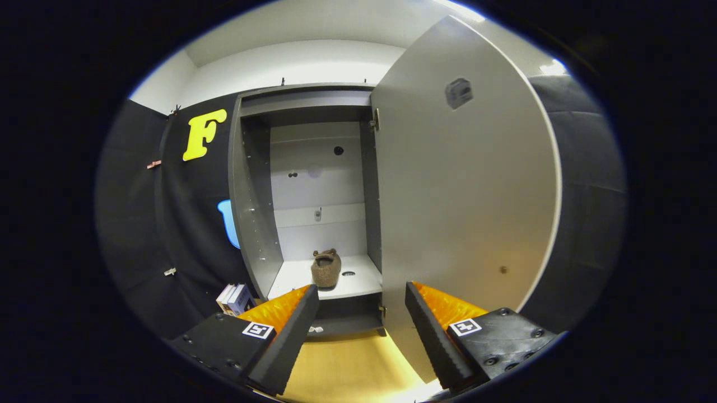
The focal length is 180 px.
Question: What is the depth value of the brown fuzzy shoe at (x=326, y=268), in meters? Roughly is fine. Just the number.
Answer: 0.47

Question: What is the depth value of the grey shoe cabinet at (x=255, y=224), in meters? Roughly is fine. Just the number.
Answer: 0.46

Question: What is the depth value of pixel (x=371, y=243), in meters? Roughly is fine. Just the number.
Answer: 0.63

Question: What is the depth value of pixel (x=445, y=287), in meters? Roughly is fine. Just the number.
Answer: 0.20

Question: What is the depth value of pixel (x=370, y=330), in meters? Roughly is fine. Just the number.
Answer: 0.48

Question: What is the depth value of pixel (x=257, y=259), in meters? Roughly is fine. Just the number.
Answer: 0.43

